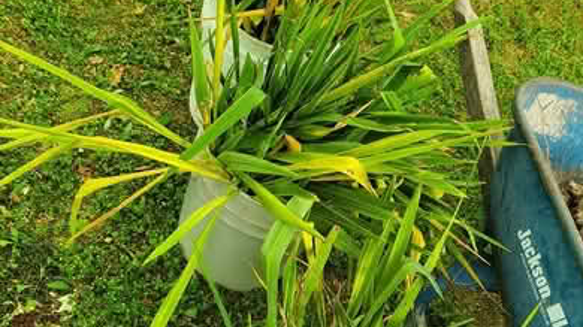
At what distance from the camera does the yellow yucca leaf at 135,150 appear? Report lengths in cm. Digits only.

191

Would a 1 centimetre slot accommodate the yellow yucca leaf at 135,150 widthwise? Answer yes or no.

no

